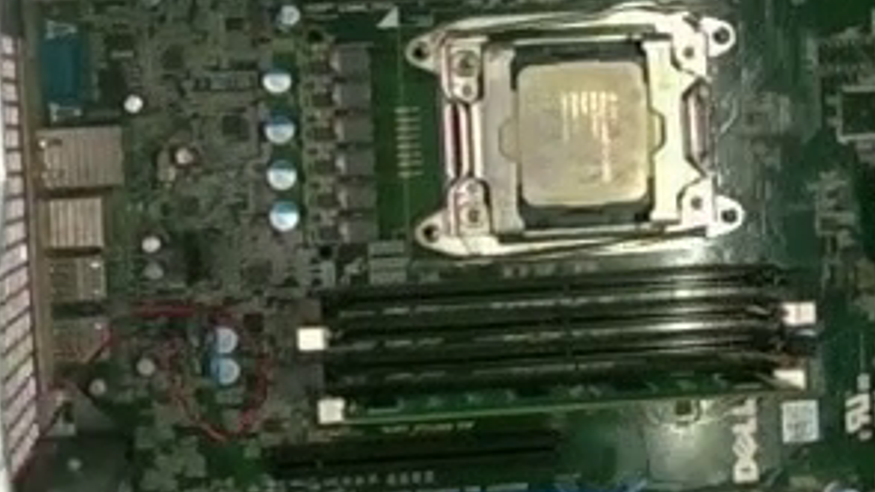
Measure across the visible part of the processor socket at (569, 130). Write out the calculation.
True size ≈ 8.2 cm
Opposite edges: (444, 137), (708, 124)
Size in pixels = √((708 - 444)² + (137 - 124)²) = 264 px
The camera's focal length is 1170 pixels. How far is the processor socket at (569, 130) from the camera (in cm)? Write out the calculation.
Depth = focal length · true size / size in pixels = 1170 · 8.2 / 264 = 36.3 cm
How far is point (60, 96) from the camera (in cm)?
34.7
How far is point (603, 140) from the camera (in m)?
0.354
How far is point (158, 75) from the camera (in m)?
0.356
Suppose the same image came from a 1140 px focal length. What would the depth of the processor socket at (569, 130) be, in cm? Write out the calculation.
Depth = focal length · true size / size in pixels = 1140 · 8.2 / 264 = 35.4 cm
